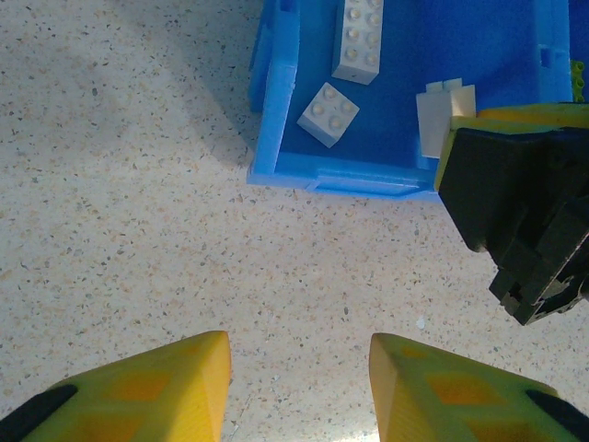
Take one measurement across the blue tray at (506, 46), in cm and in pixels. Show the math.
True size ≈ 18.7 cm
Edges: (250, 99), (570, 99)
Size in pixels = 570 - 250 = 320 px
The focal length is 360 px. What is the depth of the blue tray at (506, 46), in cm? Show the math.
Depth = focal length × true size / size in pixels = 360 × 18.7 / 320 = 21.0 cm
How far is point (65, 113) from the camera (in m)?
0.23
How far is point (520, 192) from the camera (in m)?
0.14
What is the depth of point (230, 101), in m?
0.26
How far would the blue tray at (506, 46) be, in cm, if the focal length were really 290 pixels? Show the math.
Depth = focal length × true size / size in pixels = 290 × 18.7 / 320 = 16.9 cm
